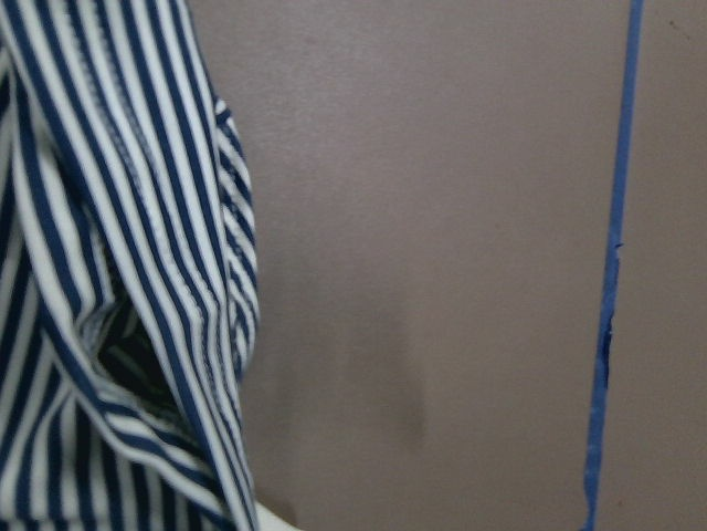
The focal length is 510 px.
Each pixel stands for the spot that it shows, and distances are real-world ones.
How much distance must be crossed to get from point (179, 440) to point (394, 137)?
0.434 ft

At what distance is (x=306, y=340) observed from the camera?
17.4cm

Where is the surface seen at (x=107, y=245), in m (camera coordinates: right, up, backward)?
(-0.062, 0.005, -0.128)

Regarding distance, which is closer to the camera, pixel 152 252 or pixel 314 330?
pixel 152 252

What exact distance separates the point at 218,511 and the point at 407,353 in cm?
8.8

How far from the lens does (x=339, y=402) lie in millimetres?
177

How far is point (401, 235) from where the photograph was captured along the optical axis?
0.646 feet

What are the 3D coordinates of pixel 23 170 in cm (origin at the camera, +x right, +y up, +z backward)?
(-7.9, 2.2, -12.2)

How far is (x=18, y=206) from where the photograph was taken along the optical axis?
12.2cm

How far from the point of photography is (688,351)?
10.88 inches

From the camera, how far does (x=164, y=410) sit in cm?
13.4

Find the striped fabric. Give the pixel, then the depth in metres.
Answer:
[112,278], 0.129 metres

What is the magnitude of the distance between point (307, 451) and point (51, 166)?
0.372ft

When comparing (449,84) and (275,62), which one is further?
(449,84)

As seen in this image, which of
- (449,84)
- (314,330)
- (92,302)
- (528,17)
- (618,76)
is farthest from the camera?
(618,76)

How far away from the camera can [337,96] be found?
0.19 metres

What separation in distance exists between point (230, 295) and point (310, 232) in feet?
0.13

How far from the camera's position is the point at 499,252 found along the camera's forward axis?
0.22 meters
